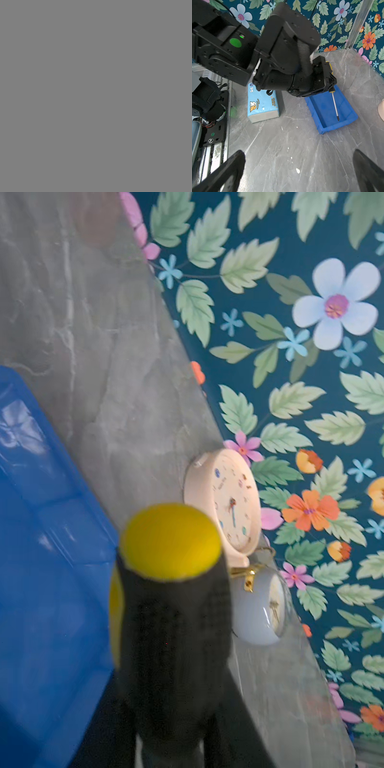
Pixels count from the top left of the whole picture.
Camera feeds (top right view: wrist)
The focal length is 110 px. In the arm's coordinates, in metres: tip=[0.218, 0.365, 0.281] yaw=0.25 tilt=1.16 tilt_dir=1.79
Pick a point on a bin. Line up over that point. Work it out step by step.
Bin: pixel (336, 127)
Spot straight below the gripper: (290, 178)
Error right in the image ≈ 0.133 m
Error up in the image ≈ 0.113 m
Image right, in the arm's axes = (cos(yaw), sin(yaw)) = (cos(0.25), sin(0.25)) = (0.969, 0.247)
Image up, in the arm's axes = (-sin(yaw), cos(yaw)) = (-0.247, 0.969)
Move = error right × image right + error up × image up = 0.133 × (0.969, 0.247) + 0.113 × (-0.247, 0.969) = (0.101, 0.142) m
Goal = tip + move = (0.218, 0.365) + (0.101, 0.142) = (0.319, 0.507) m
Distance to move = √(0.101² + 0.142²) = 0.174 m
Already lined up (within 0.02 m)? 0.174 ≥ 0.02, so no
